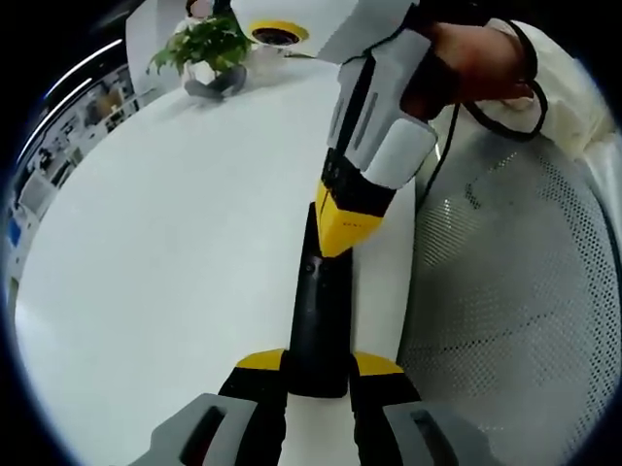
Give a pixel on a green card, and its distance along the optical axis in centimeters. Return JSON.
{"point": null, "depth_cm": null}
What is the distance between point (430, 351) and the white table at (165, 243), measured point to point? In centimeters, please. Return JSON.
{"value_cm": 25.9}
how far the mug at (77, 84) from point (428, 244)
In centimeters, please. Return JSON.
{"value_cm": null}
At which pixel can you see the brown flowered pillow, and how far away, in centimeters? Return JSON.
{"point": null, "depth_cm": null}
